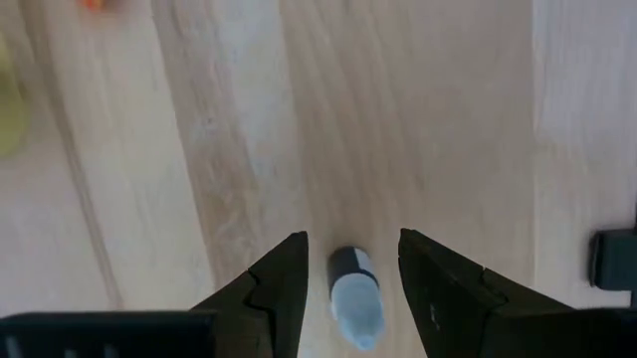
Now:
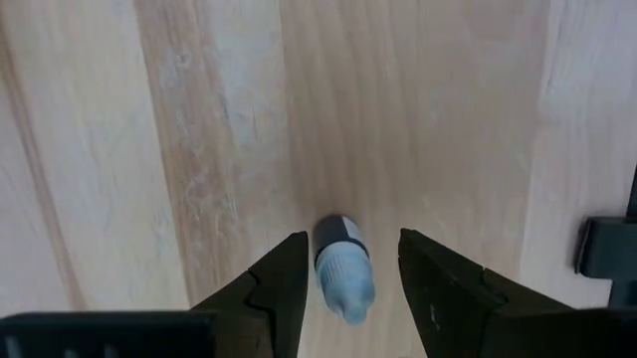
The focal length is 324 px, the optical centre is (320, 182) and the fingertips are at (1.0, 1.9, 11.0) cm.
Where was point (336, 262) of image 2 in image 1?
[348, 293]
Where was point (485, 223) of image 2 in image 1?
[494, 243]
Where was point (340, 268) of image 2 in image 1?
[352, 299]
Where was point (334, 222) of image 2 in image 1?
[347, 254]
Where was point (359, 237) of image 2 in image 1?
[370, 267]
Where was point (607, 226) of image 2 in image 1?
[616, 238]
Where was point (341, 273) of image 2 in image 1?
[353, 304]
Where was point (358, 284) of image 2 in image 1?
[368, 313]
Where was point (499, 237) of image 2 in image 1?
[509, 256]
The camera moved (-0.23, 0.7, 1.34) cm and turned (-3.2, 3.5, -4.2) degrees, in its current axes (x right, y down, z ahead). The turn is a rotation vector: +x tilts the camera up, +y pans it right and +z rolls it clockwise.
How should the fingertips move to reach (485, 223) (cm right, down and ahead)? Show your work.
Match in image 1: (494, 243)
Lens distortion: small
Without the rotation = (494, 243) rotated by (3.2, -3.5, 4.2) degrees = (464, 234)
Shift in x = 464 - 485 = -21 px
Pixels from centre = 464 - 320 = 144 px
Depth = (focal length × move right - pixels from centre × move ahead) / shift = (324 × (-0.23) - 144 × 1.34) / (-21) = (-74.52 - 192.96) / (-21) = -267.48 / (-21) = 12.7 cm
Right of the camera = (x - centre x) × depth / focal length = (485 - 320) × 12.7 / 324 = 6.5 cm
Down from the camera = (y - centre y) × depth / focal length = (223 - 182) × 12.7 / 324 = 1.6 cm
From the fingertips = (right, down, depth) - fingertips = (6.5, 1.6, 12.7) - (1.0, 1.9, 11.0) = (5.5, -0.3, 1.7) cm
Is that point where the fingertips would close? no
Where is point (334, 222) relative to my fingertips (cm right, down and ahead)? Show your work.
Match in image 1: (347, 254)
Lens distortion: small, but the parallax is too slight for a reliable depth
Depth by eye ≈ 11.9 cm
Right of the camera = (x - centre x) × depth / focal length = (334 - 320) × 11.9 / 324 = 0.5 cm
Down from the camera = (y - centre y) × depth / focal length = (222 - 182) × 11.9 / 324 = 1.5 cm
From the fingertips = (right, down, depth) - fingertips = (0.5, 1.5, 11.9) - (1.0, 1.9, 11.0) = (-0.5, -0.4, 0.9) cm
Is that point where the fingertips would close? maybe
